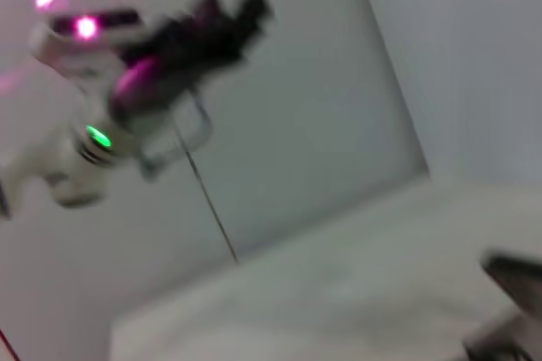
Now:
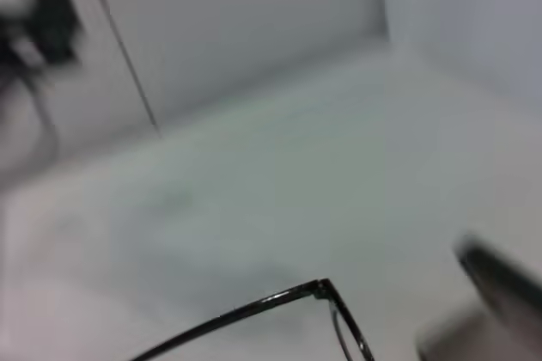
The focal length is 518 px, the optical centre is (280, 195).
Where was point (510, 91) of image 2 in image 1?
[538, 175]
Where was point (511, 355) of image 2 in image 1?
out of view
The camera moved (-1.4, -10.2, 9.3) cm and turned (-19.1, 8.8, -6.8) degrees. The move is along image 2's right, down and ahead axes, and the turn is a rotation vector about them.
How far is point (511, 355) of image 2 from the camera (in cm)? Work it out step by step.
Match in image 1: out of view, so can't triangulate
Depth by eye ≈ 34.9 cm
